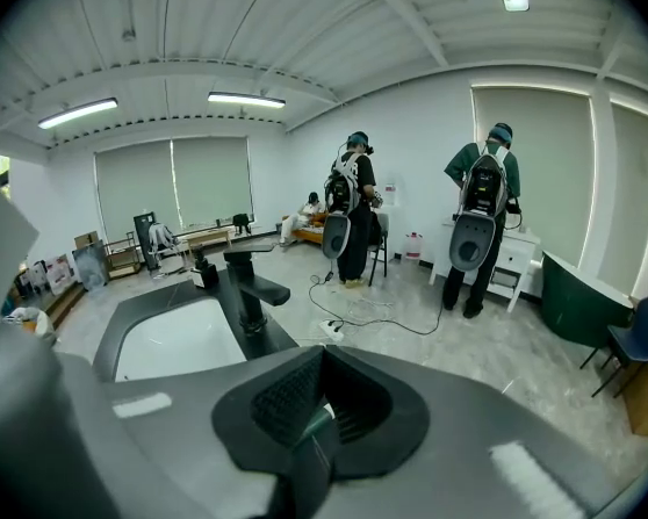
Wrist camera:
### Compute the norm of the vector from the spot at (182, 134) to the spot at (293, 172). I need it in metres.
Roughly 2.948 m in a straight line.

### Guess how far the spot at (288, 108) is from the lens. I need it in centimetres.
Looks like 324.1 cm.

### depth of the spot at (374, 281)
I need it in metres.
2.238 m or so.

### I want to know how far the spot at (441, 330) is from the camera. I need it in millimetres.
About 1366 mm.

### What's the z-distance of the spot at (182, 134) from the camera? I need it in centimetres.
281.8 cm, roughly.

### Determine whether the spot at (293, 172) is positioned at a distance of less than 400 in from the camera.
yes

